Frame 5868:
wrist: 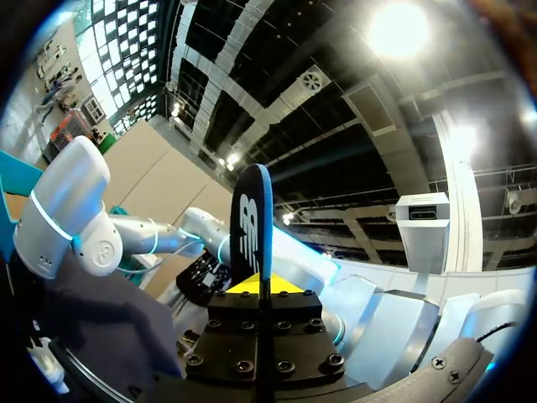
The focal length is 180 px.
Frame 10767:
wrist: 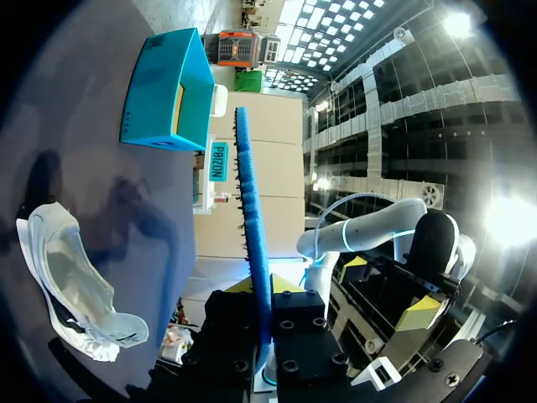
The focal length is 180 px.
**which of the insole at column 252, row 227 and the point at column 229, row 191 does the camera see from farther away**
The point at column 229, row 191

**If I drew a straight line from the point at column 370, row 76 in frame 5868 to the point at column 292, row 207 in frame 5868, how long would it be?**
6.07 m

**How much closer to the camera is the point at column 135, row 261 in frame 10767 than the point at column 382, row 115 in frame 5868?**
2.84 m

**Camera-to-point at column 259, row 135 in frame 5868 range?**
6.04 m

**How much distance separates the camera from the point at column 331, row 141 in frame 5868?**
4.67 m

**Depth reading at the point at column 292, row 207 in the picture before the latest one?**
7.84 m

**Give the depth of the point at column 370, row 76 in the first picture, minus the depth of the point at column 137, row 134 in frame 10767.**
2.33 m

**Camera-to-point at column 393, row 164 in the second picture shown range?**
3.97 m

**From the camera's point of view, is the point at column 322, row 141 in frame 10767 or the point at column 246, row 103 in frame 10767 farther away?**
The point at column 322, row 141 in frame 10767

